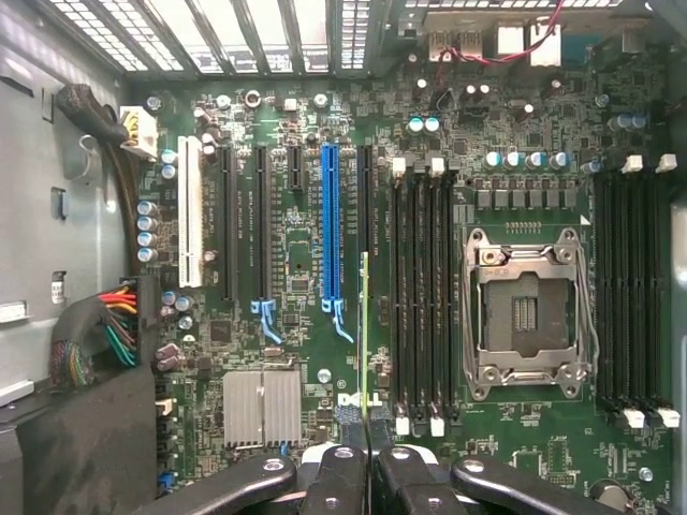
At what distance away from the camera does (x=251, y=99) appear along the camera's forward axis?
0.252 metres

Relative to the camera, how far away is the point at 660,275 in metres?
0.253

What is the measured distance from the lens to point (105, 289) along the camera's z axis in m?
0.228

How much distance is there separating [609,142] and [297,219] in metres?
0.195

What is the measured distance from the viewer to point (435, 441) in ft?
0.831

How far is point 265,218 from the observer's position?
0.246 meters

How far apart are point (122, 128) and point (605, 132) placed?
27.4 centimetres

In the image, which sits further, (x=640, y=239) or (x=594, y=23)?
(x=640, y=239)

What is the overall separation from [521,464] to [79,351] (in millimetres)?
249

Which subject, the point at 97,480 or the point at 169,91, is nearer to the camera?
the point at 97,480

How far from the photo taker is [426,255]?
0.822 feet

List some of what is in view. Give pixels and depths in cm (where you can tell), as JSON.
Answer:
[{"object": "ram", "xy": [365, 321]}, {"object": "empty processor socket", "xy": [522, 312], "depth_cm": 25.1}, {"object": "heatsink", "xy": [261, 408], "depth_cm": 24.6}]

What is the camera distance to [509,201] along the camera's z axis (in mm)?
252

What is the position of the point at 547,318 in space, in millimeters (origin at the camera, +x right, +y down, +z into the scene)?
(123, 33, 252)

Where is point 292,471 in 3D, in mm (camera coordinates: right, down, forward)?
(-10, 41, 83)

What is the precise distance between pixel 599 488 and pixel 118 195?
335 mm

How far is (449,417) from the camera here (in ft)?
0.800

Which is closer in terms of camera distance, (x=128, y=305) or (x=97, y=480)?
(x=97, y=480)
